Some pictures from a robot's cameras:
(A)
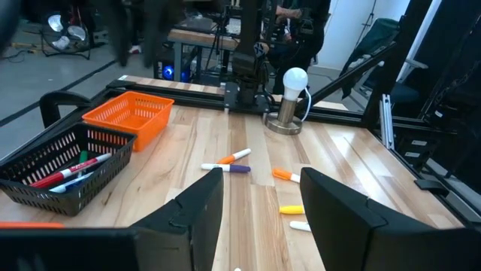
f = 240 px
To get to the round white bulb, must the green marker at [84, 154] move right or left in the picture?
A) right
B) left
A

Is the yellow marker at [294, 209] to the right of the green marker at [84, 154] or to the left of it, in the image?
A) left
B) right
B

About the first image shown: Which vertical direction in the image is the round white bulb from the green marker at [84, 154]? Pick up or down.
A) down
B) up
B

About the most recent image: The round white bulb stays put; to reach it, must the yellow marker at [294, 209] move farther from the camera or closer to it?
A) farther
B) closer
A

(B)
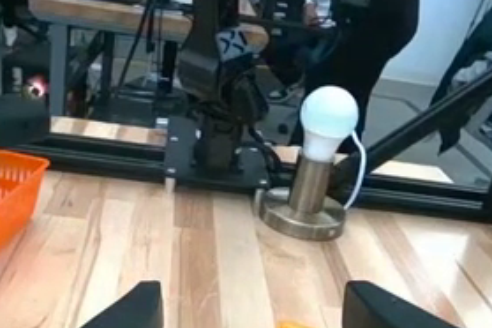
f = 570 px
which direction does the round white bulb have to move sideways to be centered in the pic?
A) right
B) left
B

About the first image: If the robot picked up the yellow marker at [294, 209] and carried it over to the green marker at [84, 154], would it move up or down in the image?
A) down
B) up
B

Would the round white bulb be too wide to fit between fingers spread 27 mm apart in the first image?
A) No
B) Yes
B

